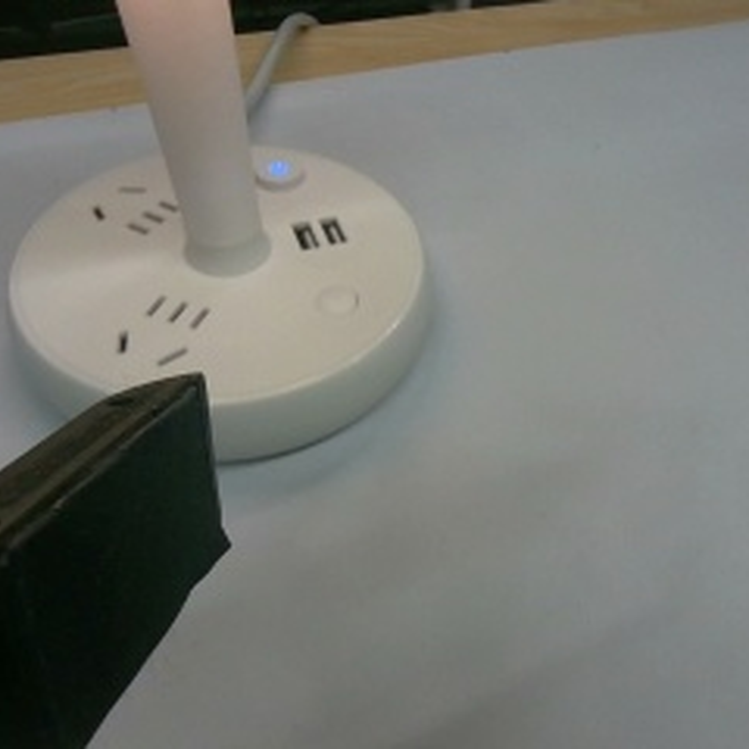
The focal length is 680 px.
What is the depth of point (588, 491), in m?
0.19
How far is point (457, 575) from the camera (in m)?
0.17
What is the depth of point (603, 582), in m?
0.17
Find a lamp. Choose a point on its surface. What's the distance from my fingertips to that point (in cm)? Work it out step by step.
Where the fingertips would meet: at (545, 413), depth ≈ 11.2 cm
Lamp: at (220, 288), depth ≈ 18.5 cm
Forward = object depth − fingertip depth = 18.5 − 11.2 = 7.3 cm
Right of the fingertips ≈ -8.2 cm
Down from the fingertips ≈ -3.0 cm
Straight-line distance = √(forward² + right² + down²) = √(7.3² + (-8.2)² + (-3.0)²) = 11.4 cm
